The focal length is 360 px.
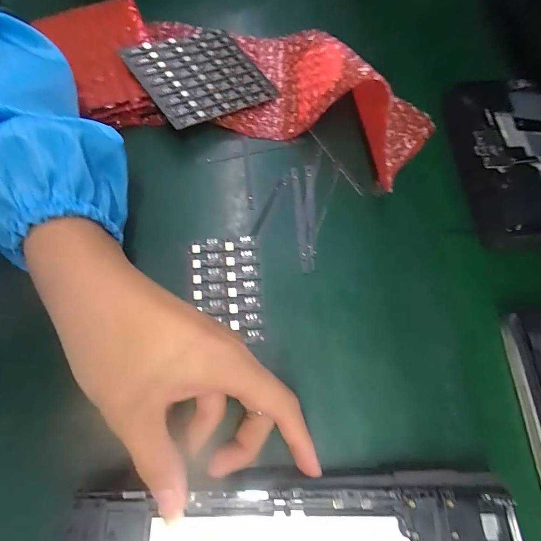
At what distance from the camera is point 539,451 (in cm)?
23.8

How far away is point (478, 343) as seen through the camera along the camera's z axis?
0.265 metres

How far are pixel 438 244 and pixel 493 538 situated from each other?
195 millimetres

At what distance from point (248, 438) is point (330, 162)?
22.4cm

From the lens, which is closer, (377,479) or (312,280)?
(377,479)

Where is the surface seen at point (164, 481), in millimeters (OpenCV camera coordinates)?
(-54, 108, 182)

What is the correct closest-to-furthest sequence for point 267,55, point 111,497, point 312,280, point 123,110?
1. point 111,497
2. point 312,280
3. point 123,110
4. point 267,55

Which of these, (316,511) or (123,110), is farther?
(123,110)

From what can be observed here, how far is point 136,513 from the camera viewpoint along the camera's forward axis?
0.189 metres

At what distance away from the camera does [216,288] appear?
0.261 meters

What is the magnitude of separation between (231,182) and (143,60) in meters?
0.129

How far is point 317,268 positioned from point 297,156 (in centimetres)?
10.2

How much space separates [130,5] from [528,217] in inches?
15.10

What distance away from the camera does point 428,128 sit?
32.2cm

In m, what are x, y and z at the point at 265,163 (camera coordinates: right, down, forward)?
(-0.004, -0.090, 0.303)

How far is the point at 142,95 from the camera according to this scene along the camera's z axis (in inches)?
11.64

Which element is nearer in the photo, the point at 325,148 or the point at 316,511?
the point at 316,511

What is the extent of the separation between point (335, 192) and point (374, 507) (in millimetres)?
218

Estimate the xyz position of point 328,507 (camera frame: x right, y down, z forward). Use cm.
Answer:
(3.2, 13.0, 19.7)

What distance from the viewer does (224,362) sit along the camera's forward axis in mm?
181

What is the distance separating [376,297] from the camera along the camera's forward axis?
0.270m

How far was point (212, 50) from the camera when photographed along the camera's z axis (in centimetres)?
33.2

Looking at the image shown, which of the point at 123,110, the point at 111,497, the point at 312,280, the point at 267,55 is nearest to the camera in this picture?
the point at 111,497
